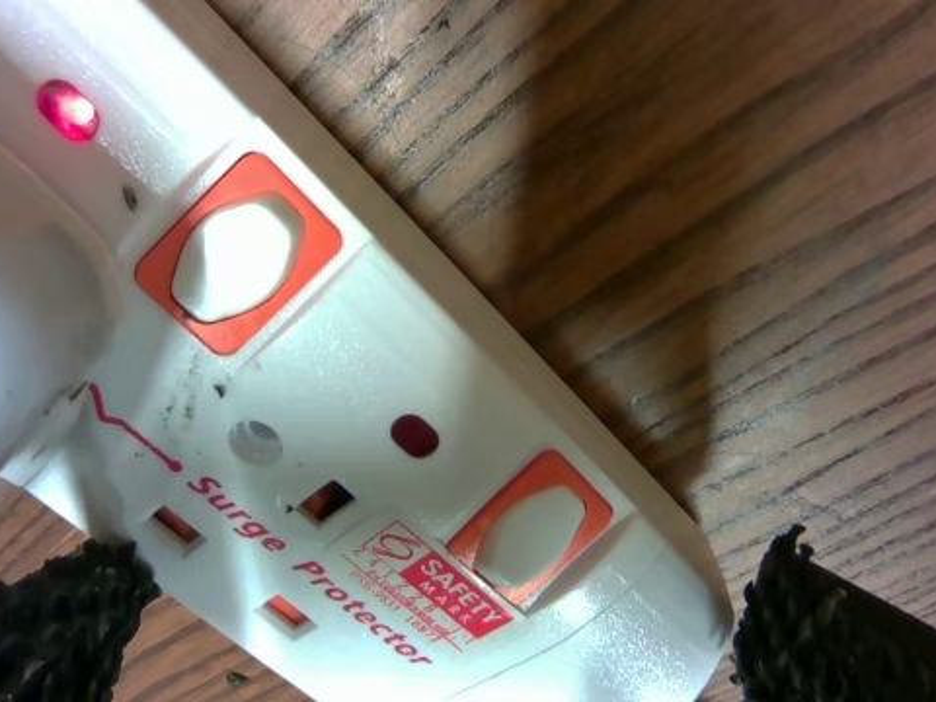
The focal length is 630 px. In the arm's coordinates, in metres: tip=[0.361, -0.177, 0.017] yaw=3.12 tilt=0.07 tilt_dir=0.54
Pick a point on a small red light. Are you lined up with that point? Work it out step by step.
Small red light: at (67, 106)
Going straight down, the gripper lands at: (447, 581)
Offset right in the picture ≈ -0.041 m
Offset up in the picture ≈ 0.066 m
Picture right, in the arm's axes = (cos(yaw), sin(yaw)) = (cos(3.12), sin(3.12)) = (-1.000, 0.022)
Picture up, in the arm's axes = (-sin(yaw), cos(yaw)) = (-0.022, -1.000)
Move = offset right × picture right + offset up × picture up = -0.041 × (-1.000, 0.022) + 0.066 × (-0.022, -1.000) = (0.040, -0.067) m
Goal = tip + move = (0.361, -0.177) + (0.040, -0.067) = (0.401, -0.244) m
Length of the move = √(0.040² + (-0.067)²) = 0.078 m
Lined up (within 0.02 m)? 0.078 ≥ 0.02, so no
